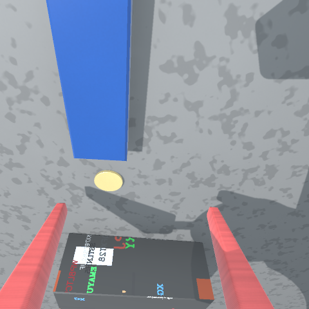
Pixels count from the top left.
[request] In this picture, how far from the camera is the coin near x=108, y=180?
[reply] The camera is 14.7 centimeters from the coin near x=108, y=180.
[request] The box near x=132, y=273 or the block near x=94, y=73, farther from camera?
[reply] It would be the box.
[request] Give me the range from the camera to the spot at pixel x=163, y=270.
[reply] That's 18.1 centimeters.
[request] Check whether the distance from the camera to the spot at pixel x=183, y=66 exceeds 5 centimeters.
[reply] Yes.
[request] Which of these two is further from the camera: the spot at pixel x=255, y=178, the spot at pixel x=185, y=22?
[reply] The spot at pixel x=255, y=178 is deeper.
